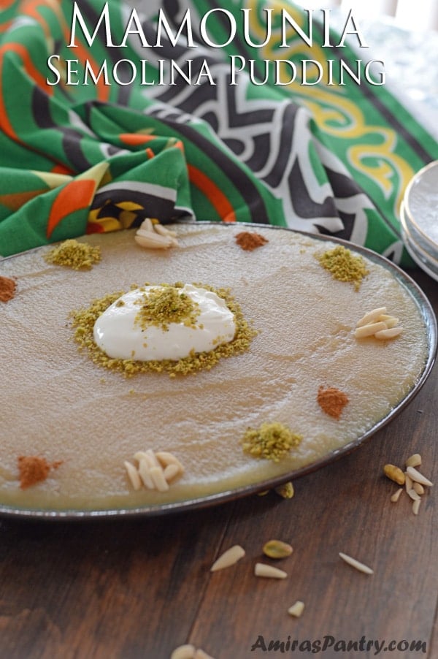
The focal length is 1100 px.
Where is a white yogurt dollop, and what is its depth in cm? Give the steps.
Pixel: (158, 338)
Opposite edges: (94, 334), (234, 322)
Span in pixels = √((234 − 94)² + (334 − 322)²) = 141 px
Real span ≈ 9.3 cm
Distance from the camera = focal length × real span ÷ span in pixels = 1100 × 9.3 ÷ 141 = 72.6 cm
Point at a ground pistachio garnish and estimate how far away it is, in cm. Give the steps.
Pixel: (162, 365)
Opposite edges: (74, 337), (251, 340)
Span in pixels = √((251 − 74)² + (340 − 337)²) = 177 px
Real span ≈ 11.7 cm
Distance from the camera = focal length × real span ÷ span in pixels = 1100 × 11.7 ÷ 177 = 72.7 cm
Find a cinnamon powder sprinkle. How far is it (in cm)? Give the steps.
Pixel: (34, 470)
Opposite edges: (20, 475), (61, 460)
Span in pixels = √((61 − 20)² + (475 − 460)²) = 44 px
Real span ≈ 2.6 cm
Distance from the camera = focal length × real span ÷ span in pixels = 1100 × 2.6 ÷ 44 = 65.0 cm
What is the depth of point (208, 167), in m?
0.93
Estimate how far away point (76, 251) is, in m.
0.82
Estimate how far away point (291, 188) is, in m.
0.93
